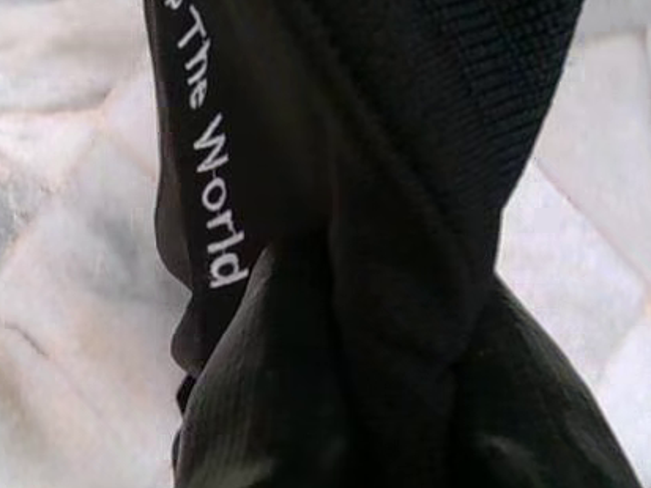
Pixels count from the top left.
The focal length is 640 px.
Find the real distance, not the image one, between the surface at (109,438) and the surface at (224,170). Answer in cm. The segment joining the surface at (109,438) and the surface at (224,170) has a length of 58.0 centimeters.
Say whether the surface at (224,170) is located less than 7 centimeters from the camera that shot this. No.
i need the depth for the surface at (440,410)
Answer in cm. Seen from the camera, the surface at (440,410) lies at a depth of 5.9 centimeters.
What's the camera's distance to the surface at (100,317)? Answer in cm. Along the camera's viewing axis, the surface at (100,317) is 66.2 centimeters out.
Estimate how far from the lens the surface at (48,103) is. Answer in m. From the lens, the surface at (48,103) is about 0.706 meters away.
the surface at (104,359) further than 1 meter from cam No.
